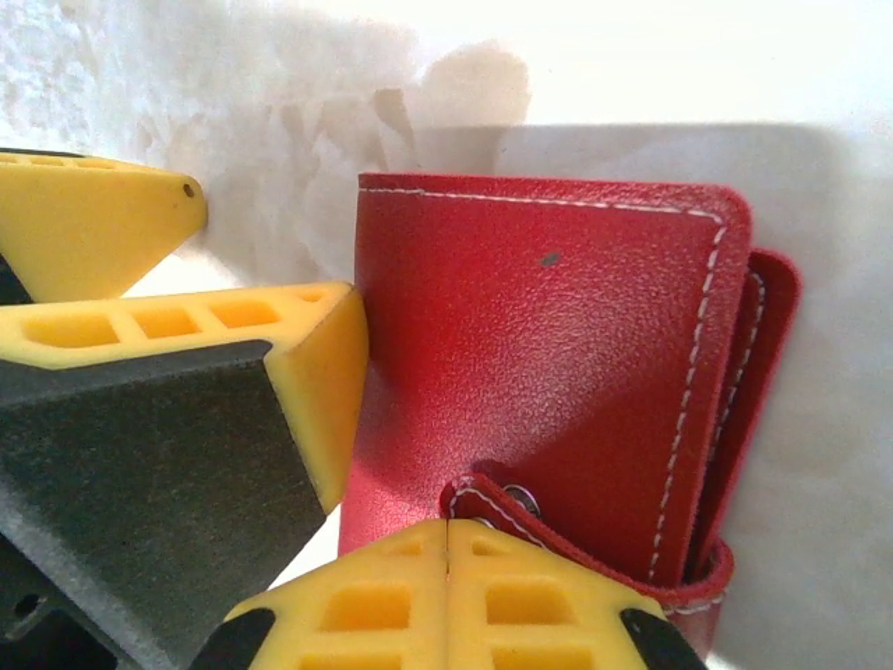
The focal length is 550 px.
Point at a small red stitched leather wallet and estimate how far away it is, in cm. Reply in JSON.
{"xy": [578, 335], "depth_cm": 7.7}
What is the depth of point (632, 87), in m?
0.080
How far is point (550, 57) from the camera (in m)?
0.088
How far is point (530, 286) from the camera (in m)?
0.081
